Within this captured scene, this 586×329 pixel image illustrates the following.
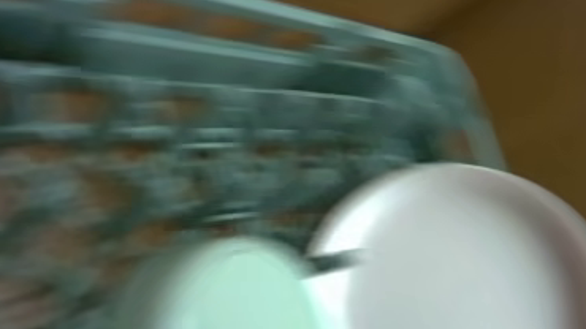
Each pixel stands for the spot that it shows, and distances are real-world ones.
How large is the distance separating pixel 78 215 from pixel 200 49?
0.394ft

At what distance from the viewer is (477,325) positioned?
307 millimetres

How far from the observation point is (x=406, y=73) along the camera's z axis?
475 millimetres

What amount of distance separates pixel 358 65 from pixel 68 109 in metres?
0.217

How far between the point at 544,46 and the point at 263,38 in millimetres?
373

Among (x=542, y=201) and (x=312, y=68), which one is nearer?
(x=542, y=201)

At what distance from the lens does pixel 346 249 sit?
13.17 inches

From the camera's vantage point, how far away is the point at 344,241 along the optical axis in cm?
33.2

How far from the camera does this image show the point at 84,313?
268 millimetres

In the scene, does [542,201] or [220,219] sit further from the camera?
[220,219]

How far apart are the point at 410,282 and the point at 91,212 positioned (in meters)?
0.199

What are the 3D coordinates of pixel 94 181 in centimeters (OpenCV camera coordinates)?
(-11.2, 1.0, 30.1)

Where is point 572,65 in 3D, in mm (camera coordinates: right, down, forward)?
(304, -108, 546)

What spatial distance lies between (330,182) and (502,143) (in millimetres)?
308

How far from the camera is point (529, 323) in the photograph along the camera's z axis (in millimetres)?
290

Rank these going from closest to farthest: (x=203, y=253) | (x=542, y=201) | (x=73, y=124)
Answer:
(x=203, y=253) < (x=542, y=201) < (x=73, y=124)

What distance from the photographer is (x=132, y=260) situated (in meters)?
0.293

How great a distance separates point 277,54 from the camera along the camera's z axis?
1.196 feet

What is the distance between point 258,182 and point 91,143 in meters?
0.110

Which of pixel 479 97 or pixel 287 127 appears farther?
pixel 479 97

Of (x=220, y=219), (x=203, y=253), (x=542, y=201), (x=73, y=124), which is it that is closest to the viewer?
(x=203, y=253)

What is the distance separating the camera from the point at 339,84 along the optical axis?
42.2cm

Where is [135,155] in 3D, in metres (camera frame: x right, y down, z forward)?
(-0.094, -0.005, 0.319)
